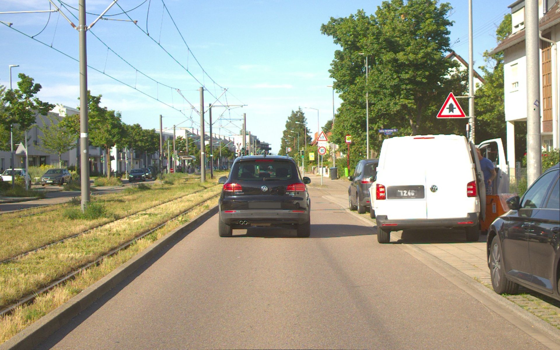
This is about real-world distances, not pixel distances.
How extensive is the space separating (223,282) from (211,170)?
201 ft

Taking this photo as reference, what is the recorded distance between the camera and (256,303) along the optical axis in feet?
35.0

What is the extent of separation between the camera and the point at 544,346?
8.13 metres

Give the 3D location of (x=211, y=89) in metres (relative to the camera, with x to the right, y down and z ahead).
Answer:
(-4.91, -6.05, 73.94)

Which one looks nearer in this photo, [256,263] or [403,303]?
[403,303]

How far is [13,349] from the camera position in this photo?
7.45m

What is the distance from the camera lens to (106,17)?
91.3 ft

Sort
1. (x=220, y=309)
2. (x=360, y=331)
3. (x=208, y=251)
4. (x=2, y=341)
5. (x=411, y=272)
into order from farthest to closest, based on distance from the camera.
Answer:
(x=208, y=251), (x=411, y=272), (x=220, y=309), (x=360, y=331), (x=2, y=341)

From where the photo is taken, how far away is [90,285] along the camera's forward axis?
12.5 meters

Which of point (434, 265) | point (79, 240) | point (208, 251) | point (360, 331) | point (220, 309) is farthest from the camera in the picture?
point (79, 240)

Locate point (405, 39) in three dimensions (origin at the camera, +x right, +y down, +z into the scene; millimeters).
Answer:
(7844, -8069, 61403)

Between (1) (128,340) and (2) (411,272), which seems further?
(2) (411,272)

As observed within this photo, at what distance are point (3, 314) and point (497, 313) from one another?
5.06 m

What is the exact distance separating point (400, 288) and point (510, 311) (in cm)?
195

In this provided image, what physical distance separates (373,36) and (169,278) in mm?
54925

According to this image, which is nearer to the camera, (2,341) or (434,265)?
(2,341)

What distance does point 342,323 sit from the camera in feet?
30.7

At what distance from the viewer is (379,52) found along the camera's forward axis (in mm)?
62014

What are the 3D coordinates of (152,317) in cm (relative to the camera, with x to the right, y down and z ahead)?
(-122, 141, 975)

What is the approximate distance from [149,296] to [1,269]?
391 centimetres

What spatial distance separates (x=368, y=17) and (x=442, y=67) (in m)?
7.28

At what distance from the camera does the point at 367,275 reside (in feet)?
43.6

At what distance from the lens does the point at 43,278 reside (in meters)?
12.9
